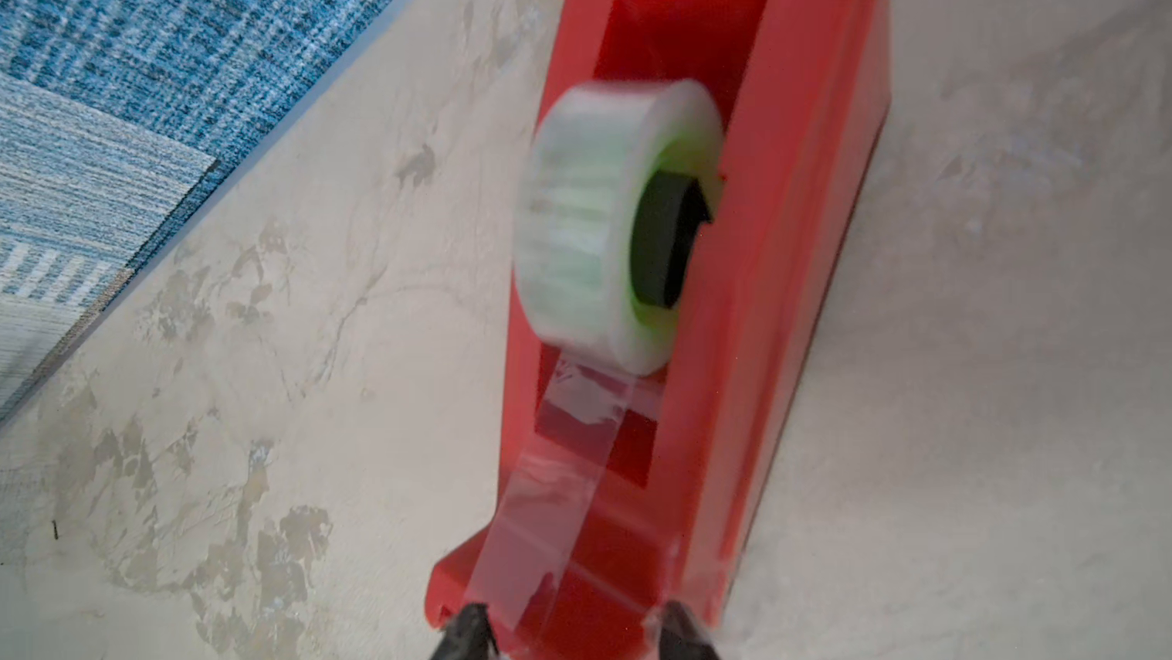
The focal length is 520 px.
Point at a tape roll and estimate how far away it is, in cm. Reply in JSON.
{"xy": [615, 133], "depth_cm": 8.6}
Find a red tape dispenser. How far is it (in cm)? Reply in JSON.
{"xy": [662, 265], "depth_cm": 9.0}
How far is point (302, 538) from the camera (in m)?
0.24
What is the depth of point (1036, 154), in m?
0.12
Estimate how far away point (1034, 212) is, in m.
0.12
